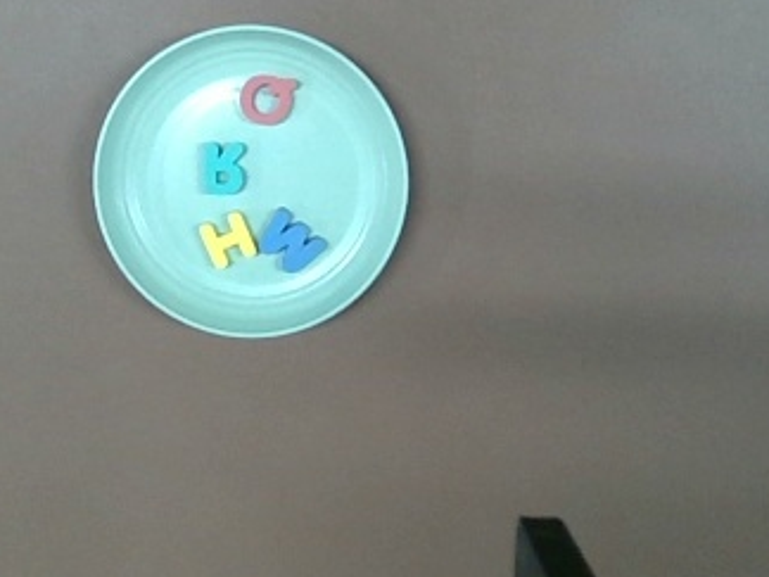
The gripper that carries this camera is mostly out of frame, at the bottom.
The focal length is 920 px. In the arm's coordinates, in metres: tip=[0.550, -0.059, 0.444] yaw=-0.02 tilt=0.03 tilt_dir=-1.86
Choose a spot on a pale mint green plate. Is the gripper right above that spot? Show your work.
Pale mint green plate: pixel (331, 167)
Going straight down, the gripper lands at: (294, 229)
Gap right in the image ≈ 0.025 m
Gap up in the image ≈ 0.041 m
Image right, in the arm's axes = (cos(yaw), sin(yaw)) = (cos(-0.02), sin(-0.02)) = (1.000, -0.020)
Image up, in the arm's axes = (-sin(yaw), cos(yaw)) = (0.020, 1.000)
Move = gap right × image right + gap up × image up = 0.025 × (1.000, -0.020) + 0.041 × (0.020, 1.000) = (0.026, 0.041) m
Goal = tip + move = (0.550, -0.059) + (0.026, 0.041) = (0.576, -0.018) m
Length of the move = √(0.026² + 0.041²) = 0.049 m
Lined up (within 0.02 m)? 0.049 ≥ 0.02, so no
